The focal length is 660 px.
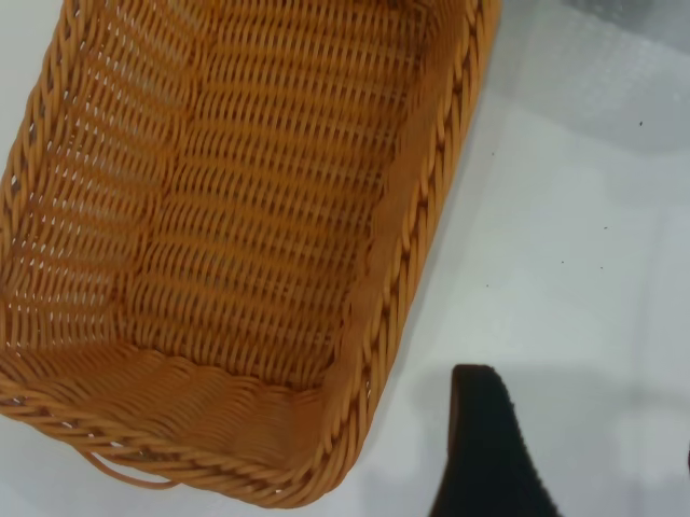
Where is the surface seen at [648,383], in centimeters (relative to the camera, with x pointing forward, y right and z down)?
(32.6, 14.5, 5.8)

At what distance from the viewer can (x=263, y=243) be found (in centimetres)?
35.9

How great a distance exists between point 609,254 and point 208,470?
8.64 inches

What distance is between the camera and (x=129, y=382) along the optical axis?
32.1cm

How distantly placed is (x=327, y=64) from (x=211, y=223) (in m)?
0.108

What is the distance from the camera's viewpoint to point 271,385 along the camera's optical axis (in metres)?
0.358

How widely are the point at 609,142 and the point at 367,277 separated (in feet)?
0.476

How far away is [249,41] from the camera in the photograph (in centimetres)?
37.5

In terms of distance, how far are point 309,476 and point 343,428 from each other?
0.90 inches

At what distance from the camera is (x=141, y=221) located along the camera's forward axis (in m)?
0.363

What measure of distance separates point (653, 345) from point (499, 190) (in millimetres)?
108

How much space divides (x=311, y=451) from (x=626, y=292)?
179 mm

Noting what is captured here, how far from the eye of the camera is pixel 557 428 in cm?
32.9

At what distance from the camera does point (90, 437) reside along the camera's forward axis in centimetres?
27.1

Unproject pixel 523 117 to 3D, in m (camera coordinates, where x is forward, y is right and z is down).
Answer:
(0.355, 0.091, -0.080)

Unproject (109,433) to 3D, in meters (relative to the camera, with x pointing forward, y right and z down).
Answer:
(0.270, -0.099, 0.068)

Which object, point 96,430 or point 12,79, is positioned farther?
point 12,79

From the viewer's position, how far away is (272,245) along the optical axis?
1.170 feet

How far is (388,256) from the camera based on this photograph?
276 mm
